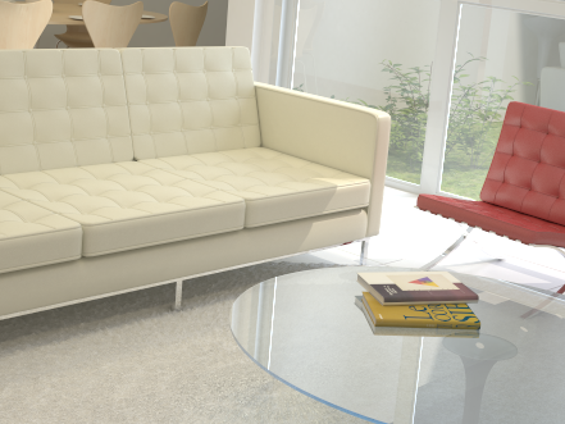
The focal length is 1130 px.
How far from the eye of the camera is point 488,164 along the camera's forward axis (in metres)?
6.53

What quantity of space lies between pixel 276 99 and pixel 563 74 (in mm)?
1680

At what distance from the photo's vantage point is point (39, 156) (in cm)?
476

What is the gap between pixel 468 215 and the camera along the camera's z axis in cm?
490

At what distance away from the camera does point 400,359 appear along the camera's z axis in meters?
3.12

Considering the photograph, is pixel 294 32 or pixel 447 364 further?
pixel 294 32

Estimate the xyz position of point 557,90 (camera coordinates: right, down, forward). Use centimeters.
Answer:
(152, -67, 615)

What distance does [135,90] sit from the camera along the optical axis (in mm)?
5119

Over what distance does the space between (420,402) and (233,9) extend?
5.19 meters

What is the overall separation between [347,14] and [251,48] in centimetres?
76

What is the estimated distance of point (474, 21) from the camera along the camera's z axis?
6.48 metres

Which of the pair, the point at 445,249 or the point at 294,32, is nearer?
the point at 445,249

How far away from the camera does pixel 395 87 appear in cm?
695

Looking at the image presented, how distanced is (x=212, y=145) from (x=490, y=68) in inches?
75.1

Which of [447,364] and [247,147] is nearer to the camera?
[447,364]

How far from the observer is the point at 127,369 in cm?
393

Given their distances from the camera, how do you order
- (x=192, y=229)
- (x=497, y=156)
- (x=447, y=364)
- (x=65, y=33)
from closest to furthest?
(x=447, y=364), (x=192, y=229), (x=497, y=156), (x=65, y=33)

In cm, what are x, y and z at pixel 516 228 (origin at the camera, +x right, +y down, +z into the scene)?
(99, 7, 471)

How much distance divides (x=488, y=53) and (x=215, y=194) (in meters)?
2.44

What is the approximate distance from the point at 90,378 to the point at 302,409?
721 millimetres

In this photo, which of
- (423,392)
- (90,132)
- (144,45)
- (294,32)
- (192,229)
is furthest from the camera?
(144,45)

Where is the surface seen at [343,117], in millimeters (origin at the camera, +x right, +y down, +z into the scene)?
(286, -439, 5247)

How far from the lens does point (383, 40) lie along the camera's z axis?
275 inches
